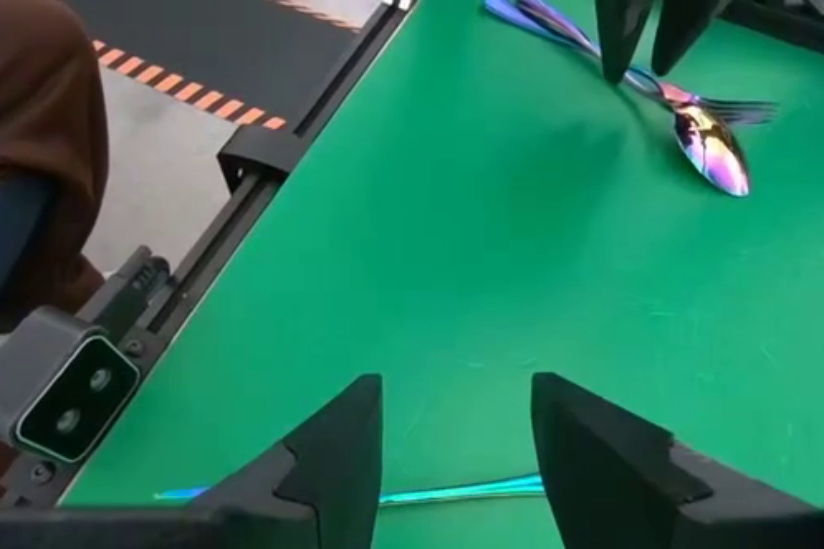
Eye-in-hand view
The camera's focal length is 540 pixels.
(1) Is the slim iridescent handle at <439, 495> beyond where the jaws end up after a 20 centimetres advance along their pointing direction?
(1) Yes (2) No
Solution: (2)
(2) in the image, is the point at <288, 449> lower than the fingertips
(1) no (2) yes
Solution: (2)
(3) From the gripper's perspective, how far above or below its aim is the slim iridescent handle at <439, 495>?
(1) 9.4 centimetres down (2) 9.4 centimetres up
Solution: (1)
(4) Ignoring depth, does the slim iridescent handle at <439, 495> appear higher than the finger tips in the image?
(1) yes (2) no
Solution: (2)
